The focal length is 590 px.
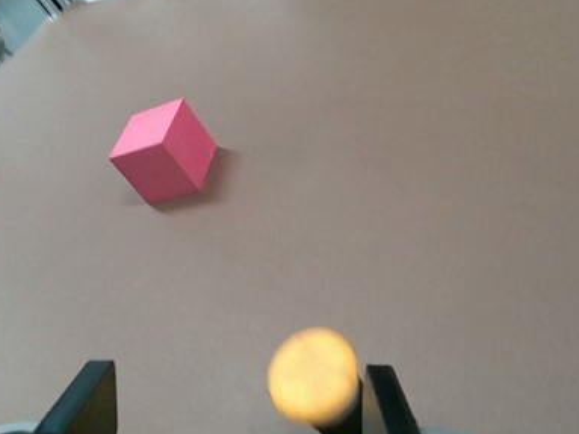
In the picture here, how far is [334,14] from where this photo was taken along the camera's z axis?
60.9cm

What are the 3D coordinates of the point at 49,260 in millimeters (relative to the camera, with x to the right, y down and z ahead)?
(-223, 40, 538)

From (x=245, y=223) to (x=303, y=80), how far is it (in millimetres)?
174

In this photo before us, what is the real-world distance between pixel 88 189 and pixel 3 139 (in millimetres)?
329

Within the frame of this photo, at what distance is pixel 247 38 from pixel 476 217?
0.419 meters

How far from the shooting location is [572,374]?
0.262 metres

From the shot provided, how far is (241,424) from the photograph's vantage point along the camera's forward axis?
12.74 inches

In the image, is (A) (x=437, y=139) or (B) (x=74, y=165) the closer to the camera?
(A) (x=437, y=139)

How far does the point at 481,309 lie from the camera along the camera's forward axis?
30.3cm

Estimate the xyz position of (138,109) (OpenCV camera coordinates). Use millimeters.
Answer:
(-178, -126, 678)

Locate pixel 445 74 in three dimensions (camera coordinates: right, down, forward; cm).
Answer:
(12.0, -11.0, 45.0)

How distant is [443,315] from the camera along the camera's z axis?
311 millimetres

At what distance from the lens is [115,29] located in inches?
37.65

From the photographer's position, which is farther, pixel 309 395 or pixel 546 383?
pixel 546 383

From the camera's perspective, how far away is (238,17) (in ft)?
2.408

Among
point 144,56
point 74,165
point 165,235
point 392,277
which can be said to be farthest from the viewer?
point 144,56

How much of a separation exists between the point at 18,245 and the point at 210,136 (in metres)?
0.228

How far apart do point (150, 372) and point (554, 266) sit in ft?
0.818

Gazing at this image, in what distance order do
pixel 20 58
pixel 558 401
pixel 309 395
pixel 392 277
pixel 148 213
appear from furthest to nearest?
pixel 20 58 → pixel 148 213 → pixel 392 277 → pixel 558 401 → pixel 309 395

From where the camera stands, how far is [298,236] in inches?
15.87

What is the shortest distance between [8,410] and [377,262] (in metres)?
0.286

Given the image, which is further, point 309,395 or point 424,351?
point 424,351

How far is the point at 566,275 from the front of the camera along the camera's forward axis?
0.293 m
